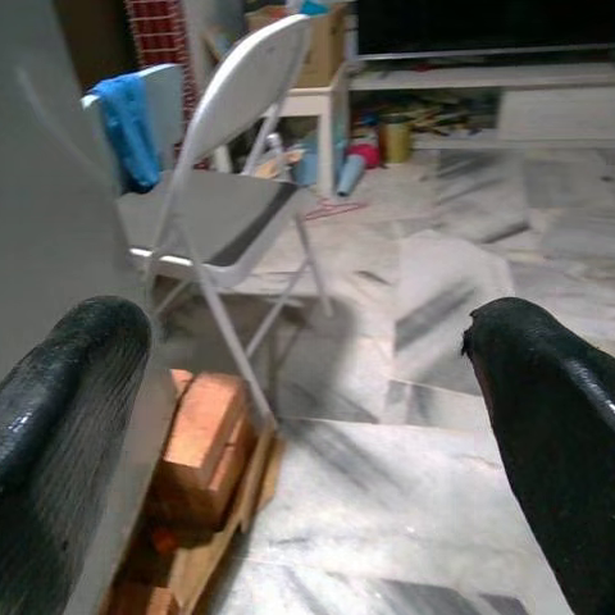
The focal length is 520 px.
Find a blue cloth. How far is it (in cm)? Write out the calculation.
Pixel: (122, 95)
Opposite edges: (114, 77), (153, 184)
Size in the image = sqrt((153 - 114)^2 + (184 - 77)^2) = 114 px
Actual size ≈ 22.2 cm
Distance from the camera = focal length * actual size / size in the image = 520 * 22.2 / 114 = 101.3 cm
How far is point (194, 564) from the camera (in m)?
0.866
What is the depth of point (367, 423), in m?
1.074
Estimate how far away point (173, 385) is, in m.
0.891
